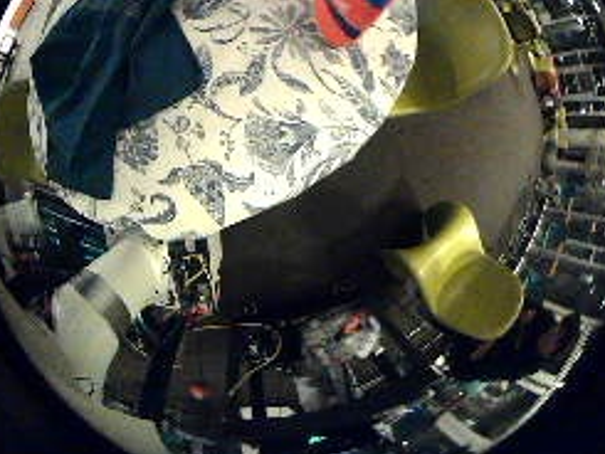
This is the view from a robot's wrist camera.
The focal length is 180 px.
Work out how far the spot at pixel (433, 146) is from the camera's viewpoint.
It's 123.3 cm away.
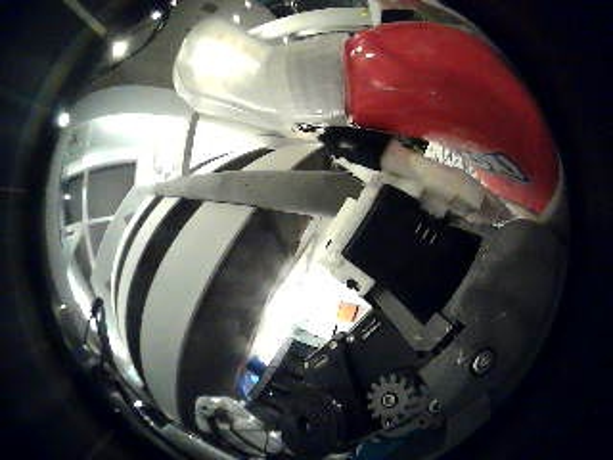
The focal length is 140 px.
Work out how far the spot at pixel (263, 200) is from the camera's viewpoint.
It's 200.5 cm away.
